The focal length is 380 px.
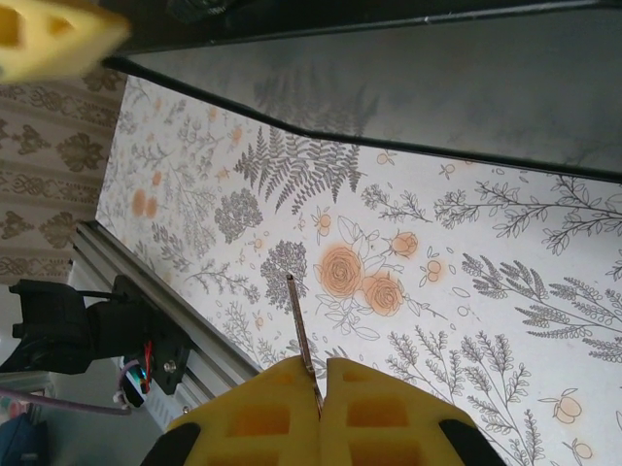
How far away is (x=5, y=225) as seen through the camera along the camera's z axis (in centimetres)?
60.6

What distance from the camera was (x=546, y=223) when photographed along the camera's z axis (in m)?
0.21

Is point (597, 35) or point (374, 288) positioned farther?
point (374, 288)

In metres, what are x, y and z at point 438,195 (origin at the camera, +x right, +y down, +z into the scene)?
(0.082, -0.024, 0.248)

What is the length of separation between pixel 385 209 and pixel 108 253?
48.5 centimetres

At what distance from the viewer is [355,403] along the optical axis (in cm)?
7.1

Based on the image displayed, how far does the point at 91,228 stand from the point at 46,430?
0.37 m

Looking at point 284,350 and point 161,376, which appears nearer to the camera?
point 284,350

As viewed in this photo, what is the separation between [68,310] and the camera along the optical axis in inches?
15.07

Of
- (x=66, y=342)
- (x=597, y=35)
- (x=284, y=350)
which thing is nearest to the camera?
(x=597, y=35)

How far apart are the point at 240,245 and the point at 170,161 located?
184mm

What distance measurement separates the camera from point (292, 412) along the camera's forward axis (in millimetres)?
68

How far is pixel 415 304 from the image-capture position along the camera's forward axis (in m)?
0.25

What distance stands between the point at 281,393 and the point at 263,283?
0.28 metres

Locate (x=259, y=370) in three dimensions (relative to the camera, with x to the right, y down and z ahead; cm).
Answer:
(-4.9, 12.5, 34.3)

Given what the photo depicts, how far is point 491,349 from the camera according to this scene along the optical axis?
21.9 centimetres

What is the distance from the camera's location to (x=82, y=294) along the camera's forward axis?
44.7 cm

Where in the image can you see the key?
(299,325)
